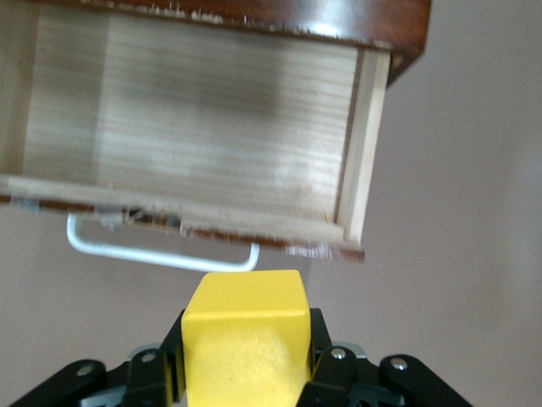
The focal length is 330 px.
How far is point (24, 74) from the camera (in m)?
0.288
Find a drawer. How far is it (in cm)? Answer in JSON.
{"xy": [238, 135], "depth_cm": 30.1}
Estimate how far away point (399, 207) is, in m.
0.430
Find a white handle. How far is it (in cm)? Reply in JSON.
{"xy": [102, 249], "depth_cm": 41.8}
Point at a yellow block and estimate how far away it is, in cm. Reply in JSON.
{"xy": [246, 322], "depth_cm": 12.0}
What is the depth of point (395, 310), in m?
0.430
